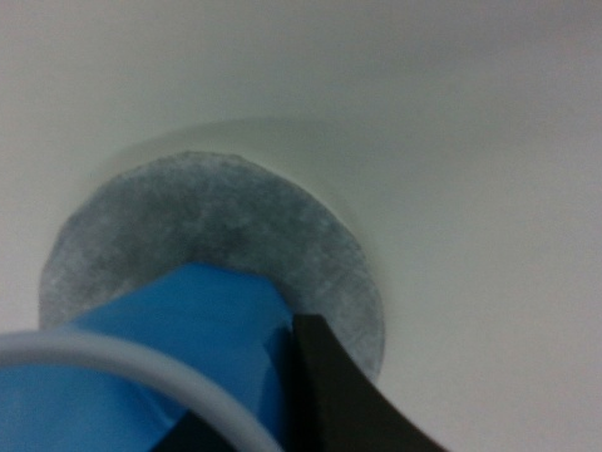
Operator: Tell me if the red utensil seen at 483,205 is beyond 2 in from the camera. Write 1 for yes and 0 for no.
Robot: red utensil not visible
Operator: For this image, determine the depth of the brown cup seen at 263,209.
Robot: no brown cup in this image
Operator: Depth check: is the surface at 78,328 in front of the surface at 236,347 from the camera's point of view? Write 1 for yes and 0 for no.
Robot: 0
